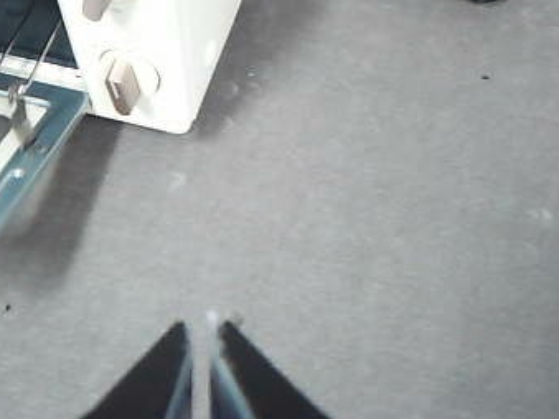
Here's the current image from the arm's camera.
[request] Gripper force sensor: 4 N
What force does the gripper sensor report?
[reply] 4 N
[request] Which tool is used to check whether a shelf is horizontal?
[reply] A spirit level
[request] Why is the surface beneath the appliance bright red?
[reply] It is grey, not red.
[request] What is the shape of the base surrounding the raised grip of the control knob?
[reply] The base of the knob is round.
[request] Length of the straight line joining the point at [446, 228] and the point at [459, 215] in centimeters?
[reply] 1.3
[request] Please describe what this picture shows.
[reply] The picture shows part of a white toaster oven with its door open on a plain grey surface, with the dark tips of a gripper at the bottom edge.
